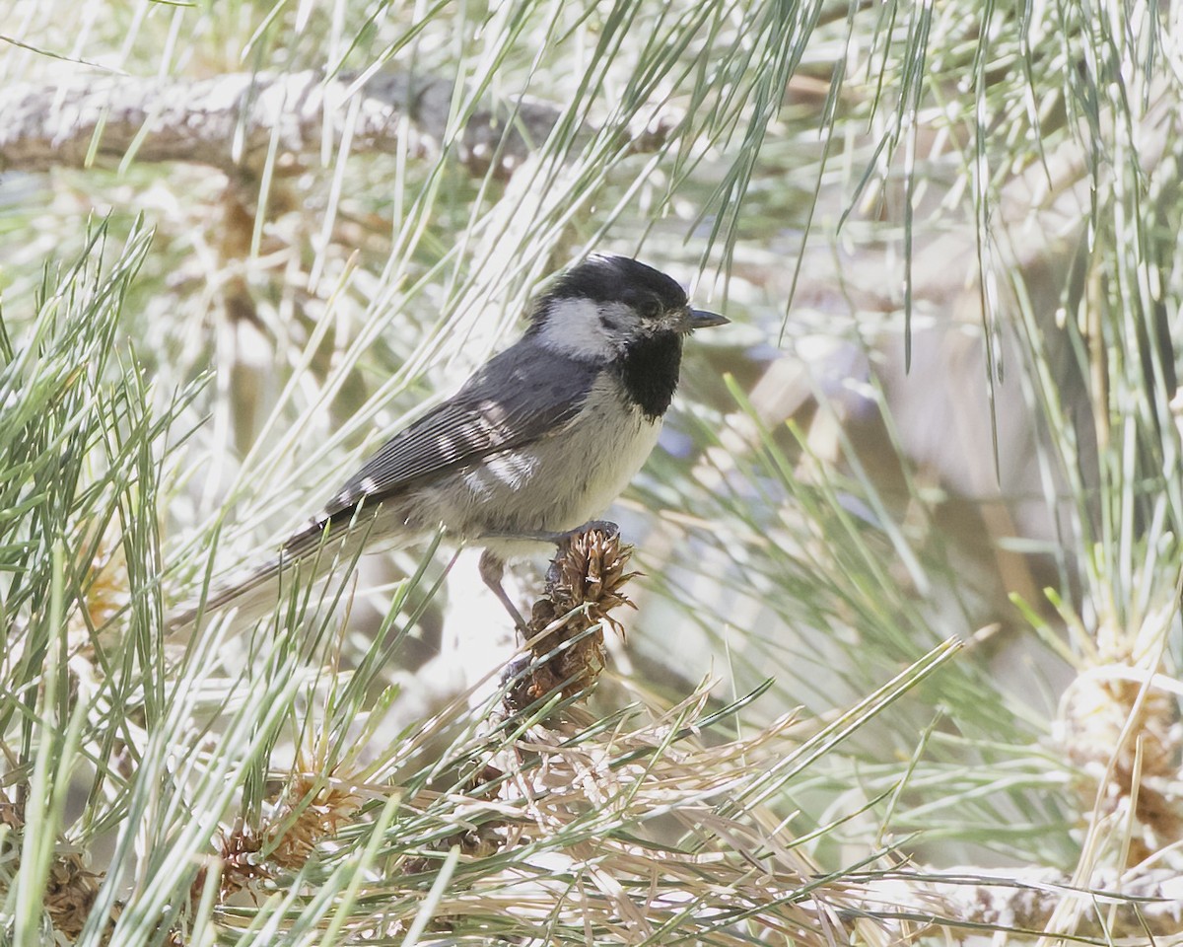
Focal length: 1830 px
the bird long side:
107 mm
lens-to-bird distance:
315 mm
